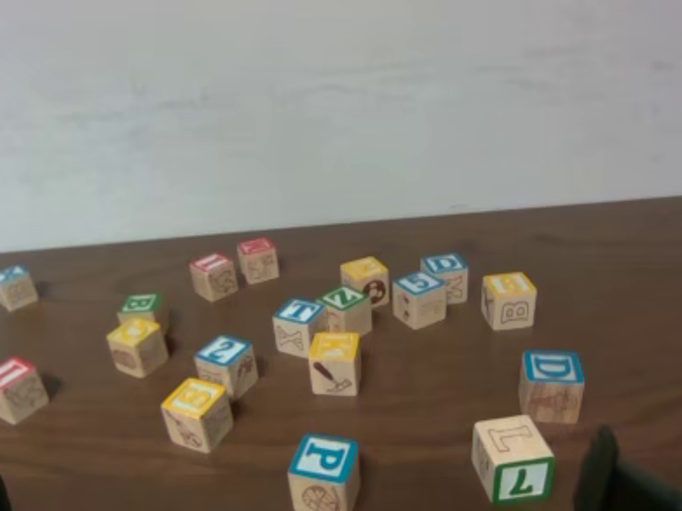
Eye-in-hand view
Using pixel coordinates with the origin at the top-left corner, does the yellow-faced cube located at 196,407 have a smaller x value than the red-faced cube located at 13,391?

no

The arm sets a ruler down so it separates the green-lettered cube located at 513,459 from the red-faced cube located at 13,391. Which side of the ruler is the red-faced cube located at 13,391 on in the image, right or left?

left

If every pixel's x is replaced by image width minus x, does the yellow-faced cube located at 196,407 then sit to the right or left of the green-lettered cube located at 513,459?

right

